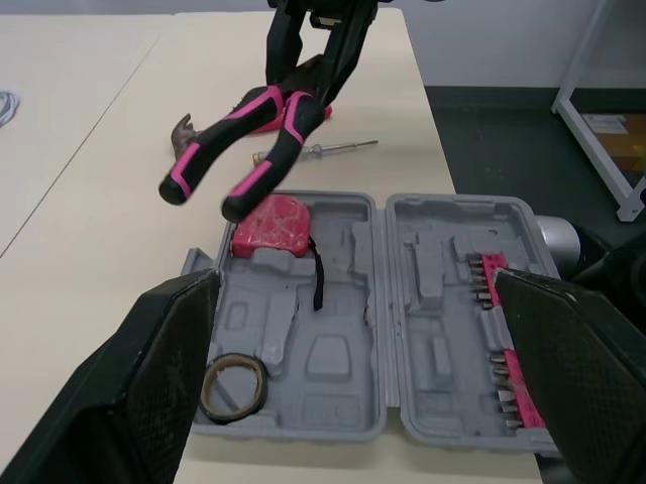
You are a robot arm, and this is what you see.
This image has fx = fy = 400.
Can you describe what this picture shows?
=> A robot's wrist camera looks down at a table with an open grey plastic tool case, while another gripper holds black-and-pink handled pliers above it.
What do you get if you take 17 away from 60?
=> Taking 17 away from 60 leaves 43.
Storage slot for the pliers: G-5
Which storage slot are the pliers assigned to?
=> The pliers are assigned to slot G-5.
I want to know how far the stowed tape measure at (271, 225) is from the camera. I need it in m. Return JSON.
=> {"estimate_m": 0.306}
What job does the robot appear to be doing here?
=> Packing tools into a case
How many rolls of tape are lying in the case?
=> Just one
